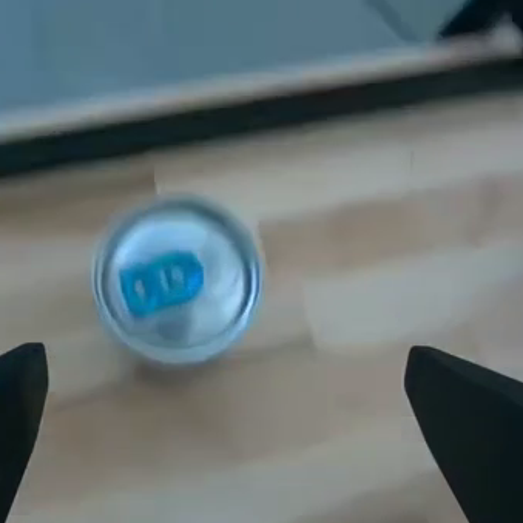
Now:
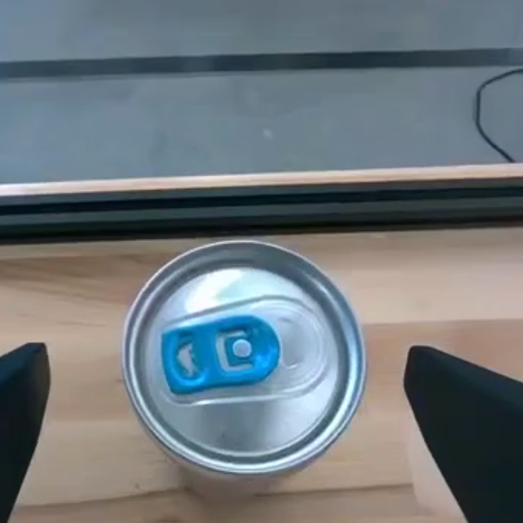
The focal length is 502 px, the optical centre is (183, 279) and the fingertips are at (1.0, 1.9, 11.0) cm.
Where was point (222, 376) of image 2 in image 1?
[167, 299]
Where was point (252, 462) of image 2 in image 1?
[194, 350]
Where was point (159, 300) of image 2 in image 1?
[112, 254]
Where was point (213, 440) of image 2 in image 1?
[166, 341]
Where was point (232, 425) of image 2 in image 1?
[177, 328]
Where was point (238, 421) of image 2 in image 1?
[181, 325]
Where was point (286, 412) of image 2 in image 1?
[213, 311]
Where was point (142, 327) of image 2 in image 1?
[104, 277]
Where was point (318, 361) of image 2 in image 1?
[230, 275]
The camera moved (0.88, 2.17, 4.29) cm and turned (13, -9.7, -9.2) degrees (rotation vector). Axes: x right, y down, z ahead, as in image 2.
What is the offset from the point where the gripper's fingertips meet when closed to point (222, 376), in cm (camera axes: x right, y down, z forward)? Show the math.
Match in image 1: (167, 299)
Lens distortion: small
Without the rotation = (167, 299) rotated by (-13, 9.7, 9.2) degrees = (241, 421)
Disparity in y = 421 - 376 = 45 px
Pixels from centre = 421 - 279 = 142 px
Depth = (focal length · move down - pixels from centre · move ahead) / disparity = (502 · 2.17 - 142 · 4.29) / 45 = (1089.34 - 609.18) / 45 = 480.16 / 45 = 10.7 cm
Right of the camera = (x - centre x) · depth / focal length = (222 - 183) · 10.7 / 502 = 0.8 cm
Down from the camera = (y - centre y) · depth / focal length = (376 - 279) · 10.7 / 502 = 2.1 cm
Offset = (right, down, depth) - fingertips = (0.8, 2.1, 10.7) - (1.0, 1.9, 11.0) = (-0.2, 0.2, -0.3) cm
Would closing now pinch that exact spot? yes
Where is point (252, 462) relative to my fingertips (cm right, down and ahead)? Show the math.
Match in image 1: (194, 350)
Lens distortion: small
Without the rotation = (194, 350) rotated by (-13, 9.7, 9.2) degrees = (261, 482)
Disparity in y = 482 - 462 = 20 px
Pixels from centre = 482 - 279 = 203 px
Depth = (focal length · move down - pixels from centre · move ahead) / disparity = (502 · 2.17 - 203 · 4.29) / 20 = (1089.34 - 870.87) / 20 = 218.47 / 20 = 10.9 cm
Right of the camera = (x - centre x) · depth / focal length = (252 - 183) · 10.9 / 502 = 1.5 cm
Down from the camera = (y - centre y) · depth / focal length = (462 - 279) · 10.9 / 502 = 4.0 cm
Offset = (right, down, depth) - fingertips = (1.5, 4.0, 10.9) - (1.0, 1.9, 11.0) = (0.5, 2.1, -0.1) cm
Would closing now pinch that exact spot? no
